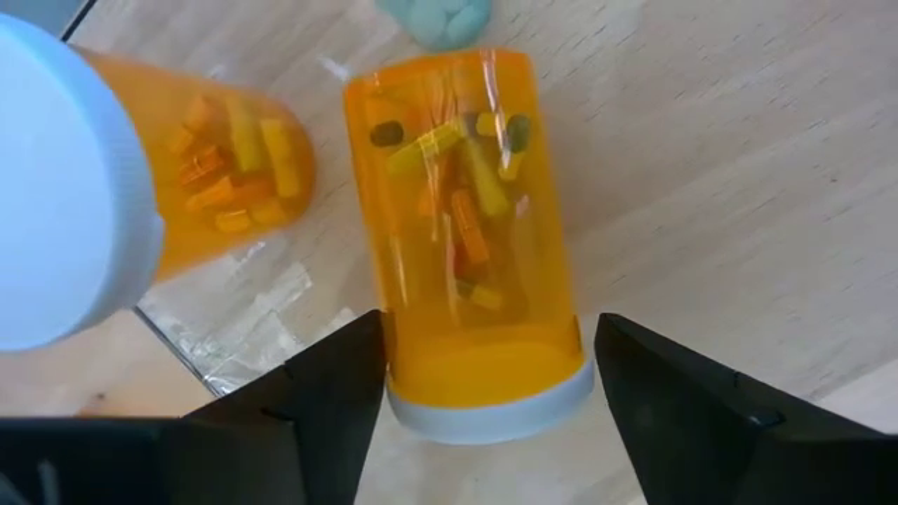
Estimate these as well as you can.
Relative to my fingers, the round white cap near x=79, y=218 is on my left.
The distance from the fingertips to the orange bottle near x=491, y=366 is 2.1cm.
